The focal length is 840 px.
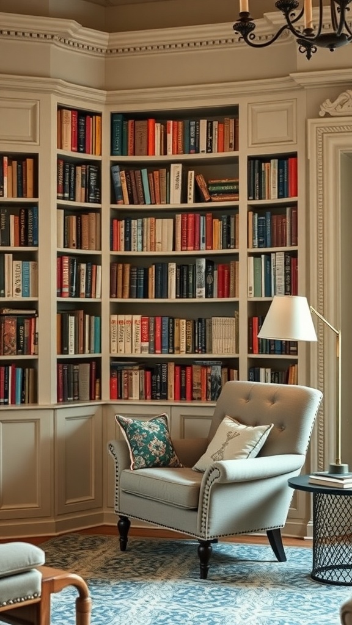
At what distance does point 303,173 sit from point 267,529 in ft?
7.07

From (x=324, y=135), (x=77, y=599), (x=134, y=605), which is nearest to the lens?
(x=77, y=599)

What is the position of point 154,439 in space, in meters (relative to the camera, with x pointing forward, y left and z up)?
(4.85, 0.12, -0.74)

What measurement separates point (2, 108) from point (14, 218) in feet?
2.26

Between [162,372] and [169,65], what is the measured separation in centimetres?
203

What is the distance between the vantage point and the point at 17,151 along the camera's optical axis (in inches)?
207

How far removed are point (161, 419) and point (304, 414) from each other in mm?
947

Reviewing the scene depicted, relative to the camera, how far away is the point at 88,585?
13.4 ft

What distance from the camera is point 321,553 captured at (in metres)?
4.30

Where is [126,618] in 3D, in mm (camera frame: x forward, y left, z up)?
(3662, 215, -1341)

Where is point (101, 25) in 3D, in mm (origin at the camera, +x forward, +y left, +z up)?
(5730, 513, 1965)

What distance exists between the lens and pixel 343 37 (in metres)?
2.79

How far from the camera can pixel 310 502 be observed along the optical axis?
509cm

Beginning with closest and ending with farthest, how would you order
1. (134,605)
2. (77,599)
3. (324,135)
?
(77,599) < (134,605) < (324,135)

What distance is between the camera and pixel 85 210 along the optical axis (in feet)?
18.8

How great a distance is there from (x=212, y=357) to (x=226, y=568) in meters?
1.53

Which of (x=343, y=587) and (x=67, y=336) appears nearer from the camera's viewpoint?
(x=343, y=587)

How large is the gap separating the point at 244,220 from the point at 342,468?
1.79 meters

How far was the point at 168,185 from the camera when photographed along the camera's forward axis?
5570 millimetres

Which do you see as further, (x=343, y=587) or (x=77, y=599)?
(x=343, y=587)

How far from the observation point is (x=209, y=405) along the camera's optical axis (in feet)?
17.4

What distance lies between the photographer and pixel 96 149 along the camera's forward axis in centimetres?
557
